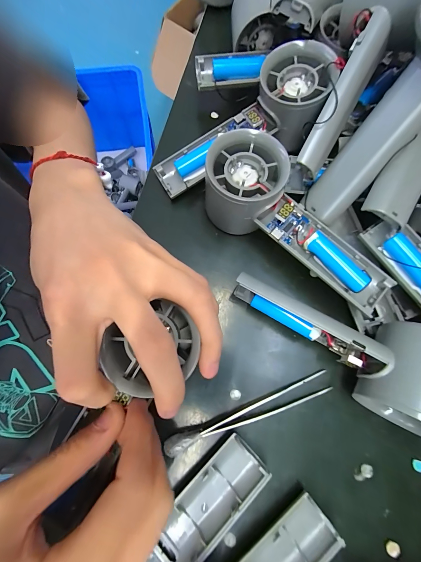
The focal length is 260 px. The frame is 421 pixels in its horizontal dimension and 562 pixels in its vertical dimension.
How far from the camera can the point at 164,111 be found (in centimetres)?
85.2

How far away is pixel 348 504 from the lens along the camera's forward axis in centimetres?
16.9

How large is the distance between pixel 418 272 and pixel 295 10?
0.665 ft

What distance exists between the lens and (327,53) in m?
0.19

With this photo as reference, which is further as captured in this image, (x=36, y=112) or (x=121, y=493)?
(x=36, y=112)

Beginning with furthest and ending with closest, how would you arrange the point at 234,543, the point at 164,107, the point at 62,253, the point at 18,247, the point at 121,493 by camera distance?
1. the point at 164,107
2. the point at 18,247
3. the point at 234,543
4. the point at 62,253
5. the point at 121,493

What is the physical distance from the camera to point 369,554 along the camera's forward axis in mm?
164

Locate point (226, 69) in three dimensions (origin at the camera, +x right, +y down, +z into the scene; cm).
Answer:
(1.4, -18.6, 22.5)

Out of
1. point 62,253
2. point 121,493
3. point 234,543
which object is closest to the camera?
point 121,493

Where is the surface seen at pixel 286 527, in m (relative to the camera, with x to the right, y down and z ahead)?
(0.049, 0.157, 0.163)

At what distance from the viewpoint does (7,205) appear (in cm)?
22.4

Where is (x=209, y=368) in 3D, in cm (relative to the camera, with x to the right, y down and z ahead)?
(0.0, 4.8, 14.1)

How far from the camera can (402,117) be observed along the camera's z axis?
165mm

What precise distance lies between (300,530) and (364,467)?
59 mm

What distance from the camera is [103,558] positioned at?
9.7 centimetres

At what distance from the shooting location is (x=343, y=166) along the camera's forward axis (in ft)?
0.63

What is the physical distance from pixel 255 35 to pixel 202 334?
0.898ft

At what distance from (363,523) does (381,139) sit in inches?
10.04

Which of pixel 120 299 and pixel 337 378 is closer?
pixel 120 299

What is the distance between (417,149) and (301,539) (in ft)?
0.87

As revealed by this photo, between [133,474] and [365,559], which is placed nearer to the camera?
[133,474]

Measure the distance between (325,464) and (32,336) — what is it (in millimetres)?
303

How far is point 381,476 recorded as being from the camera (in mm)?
176
